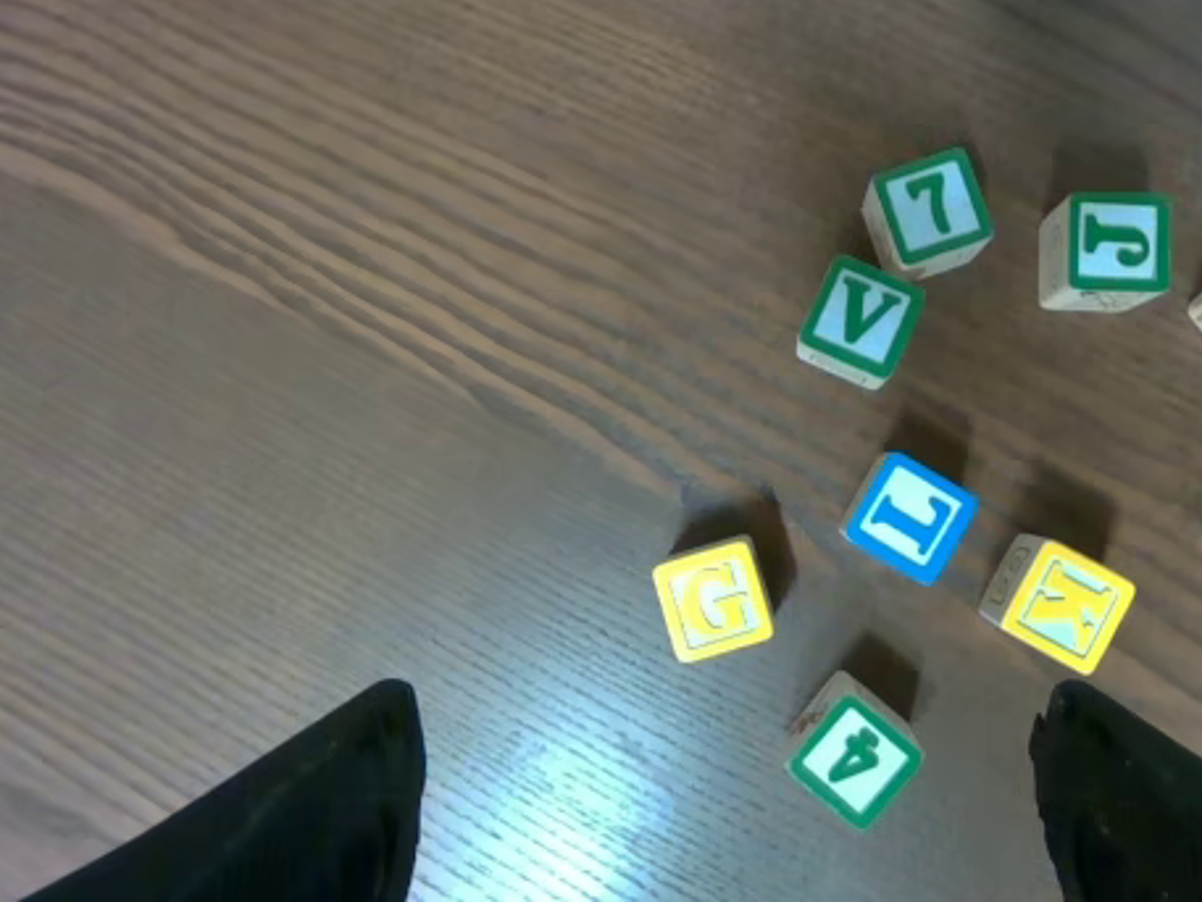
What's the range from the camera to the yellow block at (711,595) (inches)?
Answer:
10.0 inches.
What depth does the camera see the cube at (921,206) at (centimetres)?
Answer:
25.8 centimetres.
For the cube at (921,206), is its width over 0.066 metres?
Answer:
Nope.
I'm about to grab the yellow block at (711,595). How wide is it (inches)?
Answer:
1.2 inches.
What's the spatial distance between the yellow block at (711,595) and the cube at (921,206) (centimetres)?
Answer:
13.3 centimetres.
